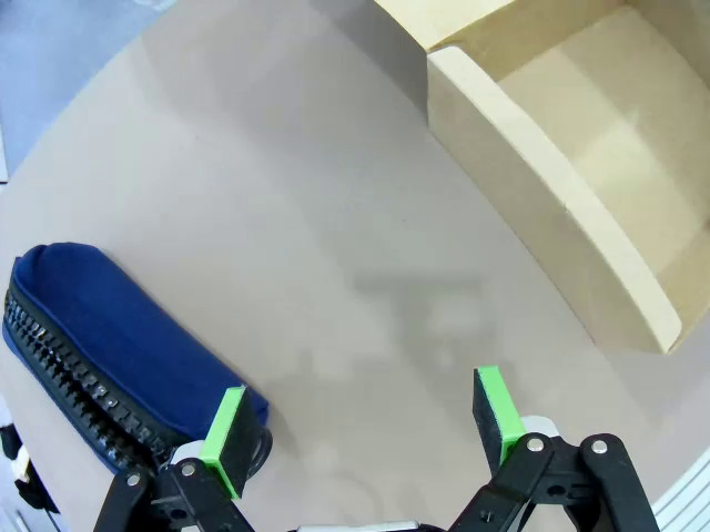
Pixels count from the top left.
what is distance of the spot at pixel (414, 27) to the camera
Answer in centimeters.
17.6 centimeters.
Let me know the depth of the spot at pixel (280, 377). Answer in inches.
10.1 inches.
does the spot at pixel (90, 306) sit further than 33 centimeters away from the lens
No.
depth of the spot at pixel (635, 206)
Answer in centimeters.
23.2 centimeters.
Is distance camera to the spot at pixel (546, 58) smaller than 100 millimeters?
No.
